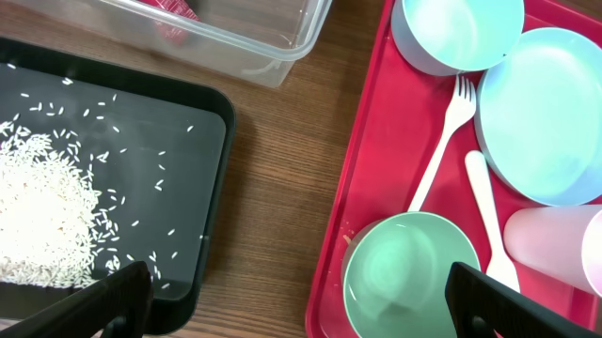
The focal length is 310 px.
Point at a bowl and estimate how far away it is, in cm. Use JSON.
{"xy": [456, 36], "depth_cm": 31.1}
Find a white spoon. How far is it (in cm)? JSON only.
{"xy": [500, 268], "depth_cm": 30.0}
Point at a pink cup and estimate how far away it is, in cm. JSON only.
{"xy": [552, 235], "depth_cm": 25.5}
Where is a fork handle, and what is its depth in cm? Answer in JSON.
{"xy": [427, 179], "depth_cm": 29.2}
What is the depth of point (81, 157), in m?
0.248
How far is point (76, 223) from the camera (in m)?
0.244
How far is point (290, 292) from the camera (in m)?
0.276
